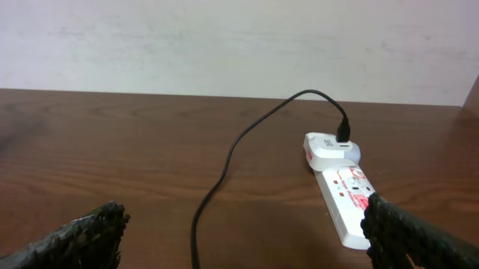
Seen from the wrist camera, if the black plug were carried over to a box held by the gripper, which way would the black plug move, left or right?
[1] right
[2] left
2
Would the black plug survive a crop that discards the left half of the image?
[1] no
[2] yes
2
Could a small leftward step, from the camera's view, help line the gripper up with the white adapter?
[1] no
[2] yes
1
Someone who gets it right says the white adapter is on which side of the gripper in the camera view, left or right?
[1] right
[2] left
1
